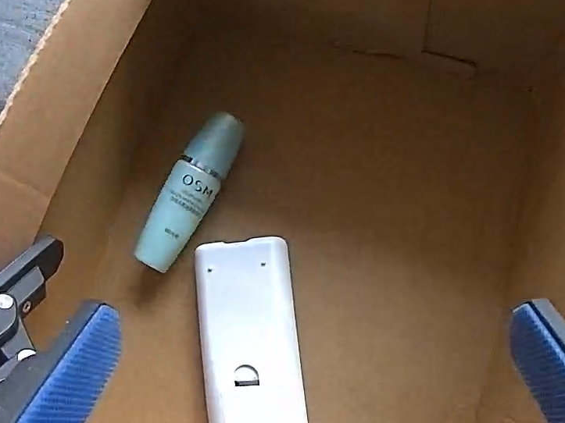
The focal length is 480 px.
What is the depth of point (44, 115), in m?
0.172
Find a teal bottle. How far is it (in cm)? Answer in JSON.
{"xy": [191, 192], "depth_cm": 23.3}
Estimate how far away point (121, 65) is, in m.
0.222
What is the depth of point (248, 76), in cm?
27.8
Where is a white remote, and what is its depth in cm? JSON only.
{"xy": [254, 370], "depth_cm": 20.4}
